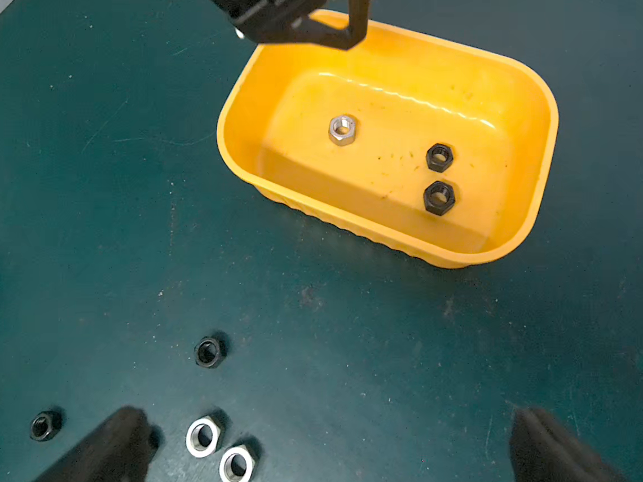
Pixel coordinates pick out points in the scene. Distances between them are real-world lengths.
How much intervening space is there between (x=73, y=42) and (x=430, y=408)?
524mm

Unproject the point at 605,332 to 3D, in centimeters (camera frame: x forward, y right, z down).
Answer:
(29.3, 21.5, 6.4)

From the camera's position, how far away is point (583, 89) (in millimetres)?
361

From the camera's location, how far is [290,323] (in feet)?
1.032

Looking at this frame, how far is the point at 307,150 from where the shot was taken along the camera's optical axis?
1.186ft

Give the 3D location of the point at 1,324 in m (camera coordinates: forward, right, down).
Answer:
(0.334, -0.279, 0.067)

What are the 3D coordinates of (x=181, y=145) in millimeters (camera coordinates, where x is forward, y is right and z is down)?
(378, -141, -91)

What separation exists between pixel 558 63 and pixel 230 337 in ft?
1.302

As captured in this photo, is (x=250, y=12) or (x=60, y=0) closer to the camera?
(x=250, y=12)

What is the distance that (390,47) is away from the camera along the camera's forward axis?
333 millimetres

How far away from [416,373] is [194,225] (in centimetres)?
22.4

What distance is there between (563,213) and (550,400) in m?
0.142

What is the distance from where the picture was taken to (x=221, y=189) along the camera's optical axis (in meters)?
0.359

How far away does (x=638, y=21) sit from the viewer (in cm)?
37.9

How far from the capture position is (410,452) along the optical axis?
0.280 meters

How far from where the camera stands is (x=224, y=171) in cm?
36.5

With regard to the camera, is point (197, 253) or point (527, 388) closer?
point (527, 388)

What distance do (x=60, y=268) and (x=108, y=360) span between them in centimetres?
9.7

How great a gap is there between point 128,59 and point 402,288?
0.382 metres

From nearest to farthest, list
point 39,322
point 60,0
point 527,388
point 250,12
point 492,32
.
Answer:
1. point 250,12
2. point 527,388
3. point 39,322
4. point 492,32
5. point 60,0

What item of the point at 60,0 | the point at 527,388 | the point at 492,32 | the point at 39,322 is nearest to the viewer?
the point at 527,388

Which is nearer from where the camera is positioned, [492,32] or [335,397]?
[335,397]

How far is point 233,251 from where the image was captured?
33.8 centimetres
